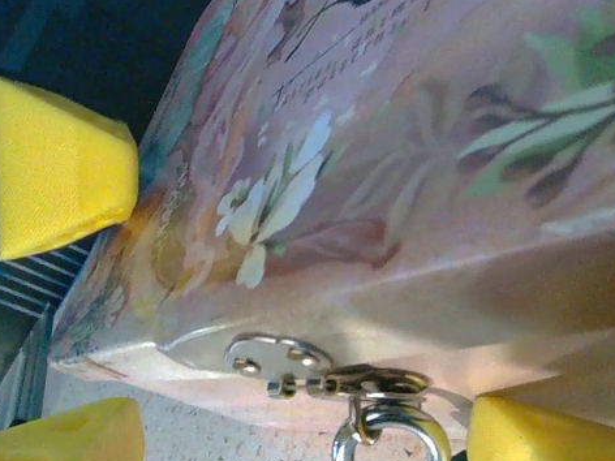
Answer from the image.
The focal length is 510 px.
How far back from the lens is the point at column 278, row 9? Close to 14 cm.
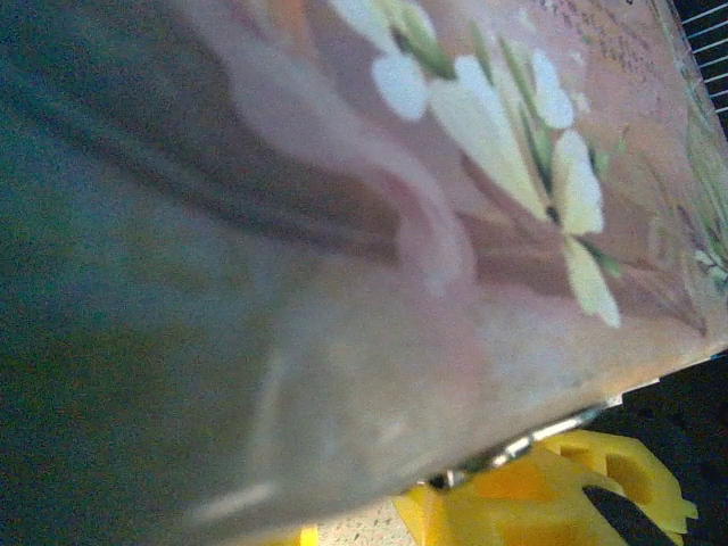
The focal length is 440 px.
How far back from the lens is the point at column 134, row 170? Close to 5 cm.
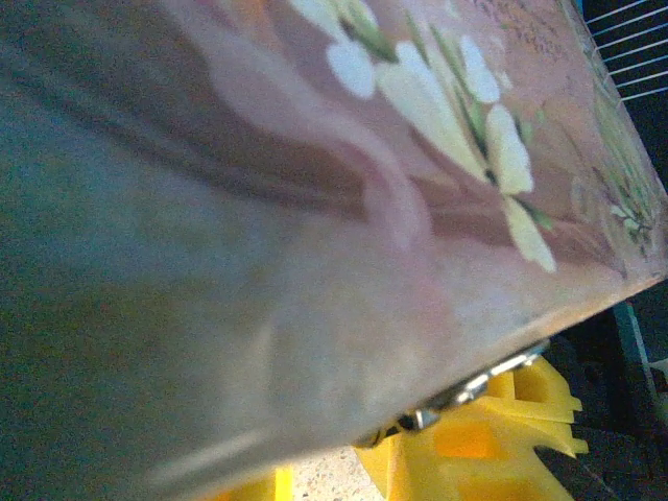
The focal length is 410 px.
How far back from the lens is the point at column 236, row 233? Close to 5 cm.
